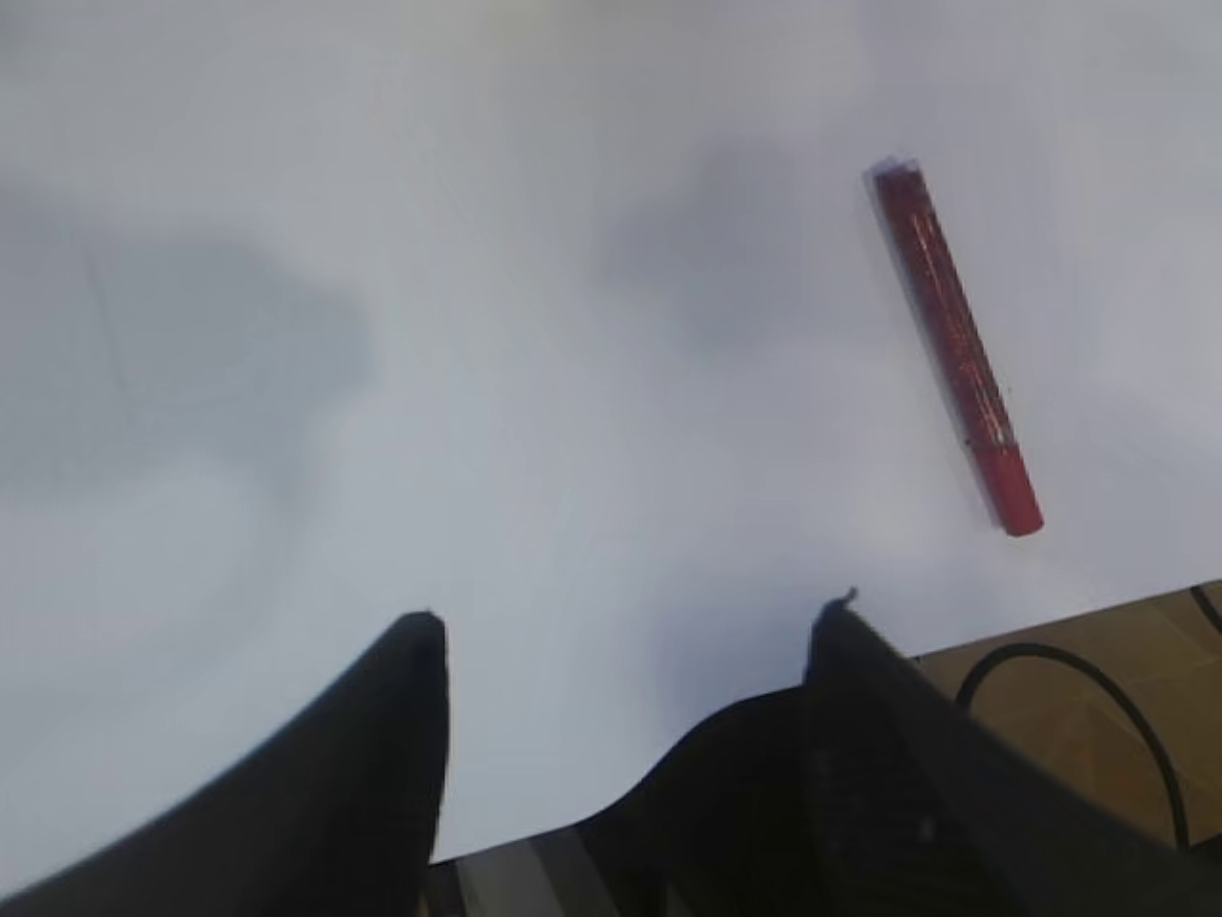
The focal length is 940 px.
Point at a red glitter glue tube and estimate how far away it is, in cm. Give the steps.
Position in the image: (902, 190)
Endpoints: (892, 167), (1027, 533)
Span in the image = √((1027 − 892)² + (533 − 167)²) = 390 px
True span ≈ 13.1 cm
Distance from the camera = focal length × true span / span in the image = 940 × 13.1 / 390 = 31.6 cm
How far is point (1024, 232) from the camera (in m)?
0.323
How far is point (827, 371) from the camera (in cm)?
30.7
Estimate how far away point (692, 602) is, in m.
0.297
